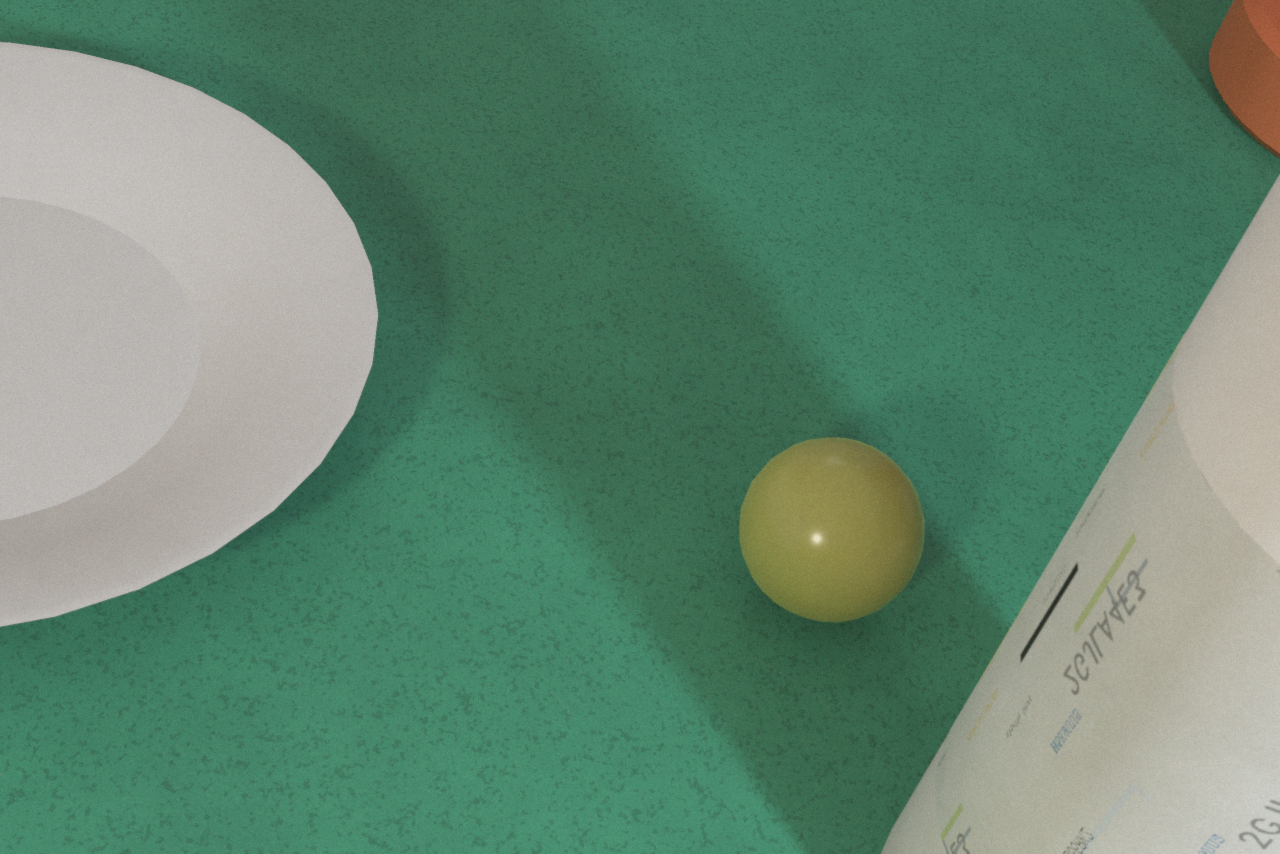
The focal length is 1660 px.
How far is the ball @ (x=831, y=529) from me, looking through this camera, in mm? No need to be exact.

365mm, roughly.

The spot at pixel (x=46, y=614) — depth, in mm? No need to be exact.

Looks like 330mm.

Estimate how far from the lens the spot at pixel (x=372, y=209) is. [mm] No need to be exact.

464mm.

Work out how far the ball @ (x=831, y=529) is from the spot at pixel (x=484, y=107). [mm] No need to be exact.

206mm

Which is more close to camera, the spot at pixel (x=484, y=107) or the spot at pixel (x=939, y=480)?

It looks like the spot at pixel (x=939, y=480) is nearer.

